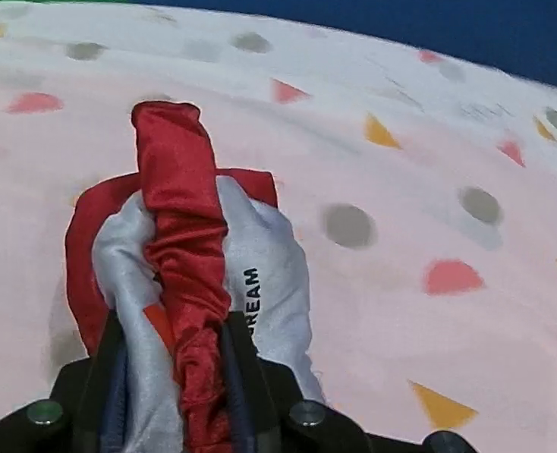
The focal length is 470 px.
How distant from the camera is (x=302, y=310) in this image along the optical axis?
0.126m

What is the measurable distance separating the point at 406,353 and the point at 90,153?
0.675ft

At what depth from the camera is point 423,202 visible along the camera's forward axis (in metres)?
0.279

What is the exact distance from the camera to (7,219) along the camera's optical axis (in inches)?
8.43

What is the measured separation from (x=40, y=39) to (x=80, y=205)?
0.300 metres

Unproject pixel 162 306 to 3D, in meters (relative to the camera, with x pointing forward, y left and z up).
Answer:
(0.110, 0.028, -0.020)

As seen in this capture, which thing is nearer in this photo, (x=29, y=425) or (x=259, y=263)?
(x=29, y=425)

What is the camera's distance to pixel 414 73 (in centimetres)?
38.8

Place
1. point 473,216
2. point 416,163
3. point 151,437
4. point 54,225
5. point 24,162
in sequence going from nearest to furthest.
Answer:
1. point 151,437
2. point 54,225
3. point 24,162
4. point 473,216
5. point 416,163

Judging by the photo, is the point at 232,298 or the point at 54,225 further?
the point at 54,225

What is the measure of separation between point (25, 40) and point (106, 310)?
1.094 ft

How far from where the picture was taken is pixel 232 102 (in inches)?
12.36

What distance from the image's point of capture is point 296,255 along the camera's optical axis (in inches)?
5.14

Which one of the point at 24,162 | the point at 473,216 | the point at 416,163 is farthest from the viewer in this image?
the point at 416,163

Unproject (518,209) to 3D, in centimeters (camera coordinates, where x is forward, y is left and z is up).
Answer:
(29.5, -16.9, 0.9)

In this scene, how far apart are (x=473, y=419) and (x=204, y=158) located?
169mm

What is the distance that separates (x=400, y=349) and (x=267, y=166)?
131mm

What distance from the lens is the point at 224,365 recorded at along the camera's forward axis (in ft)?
0.331

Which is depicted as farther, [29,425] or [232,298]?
[232,298]

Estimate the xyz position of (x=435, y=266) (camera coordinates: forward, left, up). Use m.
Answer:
(0.246, -0.087, -0.022)

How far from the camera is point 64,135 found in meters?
0.264

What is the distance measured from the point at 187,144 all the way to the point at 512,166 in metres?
0.296

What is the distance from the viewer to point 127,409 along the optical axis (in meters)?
0.095
